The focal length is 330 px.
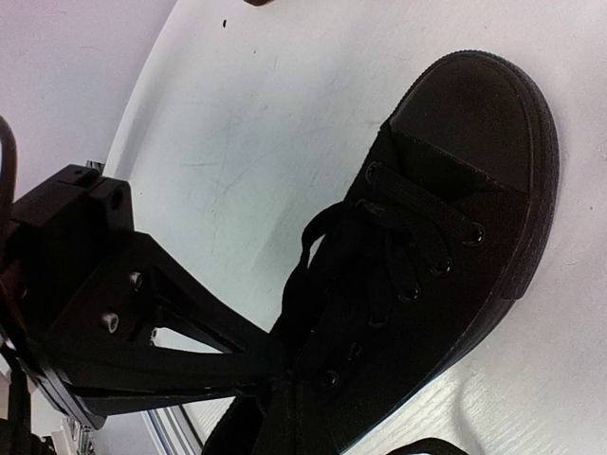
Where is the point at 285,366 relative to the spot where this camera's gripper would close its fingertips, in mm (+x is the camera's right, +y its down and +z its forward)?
(-6, 0, 19)

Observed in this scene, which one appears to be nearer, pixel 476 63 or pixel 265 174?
pixel 476 63

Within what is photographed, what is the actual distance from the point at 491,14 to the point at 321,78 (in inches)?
4.83

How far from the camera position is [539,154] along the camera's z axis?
9.2 cm

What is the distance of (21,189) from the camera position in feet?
1.65

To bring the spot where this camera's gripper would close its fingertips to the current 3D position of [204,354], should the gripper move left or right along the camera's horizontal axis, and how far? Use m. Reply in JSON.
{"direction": "left", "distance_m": 0.033}

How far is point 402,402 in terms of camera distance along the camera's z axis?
0.415ft

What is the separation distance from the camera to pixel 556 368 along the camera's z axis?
0.10m

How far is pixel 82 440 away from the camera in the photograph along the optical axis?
0.58 m

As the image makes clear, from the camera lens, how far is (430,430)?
0.14 metres

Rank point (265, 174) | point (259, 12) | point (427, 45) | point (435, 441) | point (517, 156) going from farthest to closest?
point (259, 12) → point (265, 174) → point (427, 45) → point (435, 441) → point (517, 156)

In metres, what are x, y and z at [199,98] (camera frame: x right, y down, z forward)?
(-0.105, -0.141, 0.326)

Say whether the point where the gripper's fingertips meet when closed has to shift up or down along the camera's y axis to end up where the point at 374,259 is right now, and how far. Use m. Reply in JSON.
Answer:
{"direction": "up", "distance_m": 0.039}

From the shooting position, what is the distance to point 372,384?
5.04 inches

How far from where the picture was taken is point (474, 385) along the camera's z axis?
5.08 inches

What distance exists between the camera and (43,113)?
1.479 ft

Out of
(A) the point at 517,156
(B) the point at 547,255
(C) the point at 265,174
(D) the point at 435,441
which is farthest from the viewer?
(C) the point at 265,174

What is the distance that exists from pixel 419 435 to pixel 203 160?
28.5 cm

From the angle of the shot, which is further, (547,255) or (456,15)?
(456,15)

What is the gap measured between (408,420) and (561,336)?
90mm

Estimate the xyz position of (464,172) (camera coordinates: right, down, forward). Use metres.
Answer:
(0.059, -0.019, 0.104)

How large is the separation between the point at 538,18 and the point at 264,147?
207 mm

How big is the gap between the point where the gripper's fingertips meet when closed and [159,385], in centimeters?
4.7

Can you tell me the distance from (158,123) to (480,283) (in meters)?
0.41

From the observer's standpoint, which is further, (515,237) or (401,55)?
(401,55)

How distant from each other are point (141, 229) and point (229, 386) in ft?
1.13

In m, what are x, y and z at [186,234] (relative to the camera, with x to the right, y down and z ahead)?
(-0.109, 0.006, 0.312)
